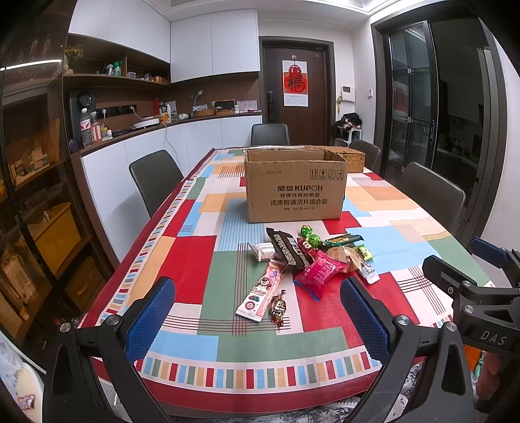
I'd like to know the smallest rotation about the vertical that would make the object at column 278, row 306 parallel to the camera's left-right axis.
86 degrees
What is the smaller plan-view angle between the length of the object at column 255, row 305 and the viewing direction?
28 degrees
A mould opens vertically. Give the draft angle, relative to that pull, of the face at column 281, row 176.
2 degrees
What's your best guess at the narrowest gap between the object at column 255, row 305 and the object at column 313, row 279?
0.9 inches
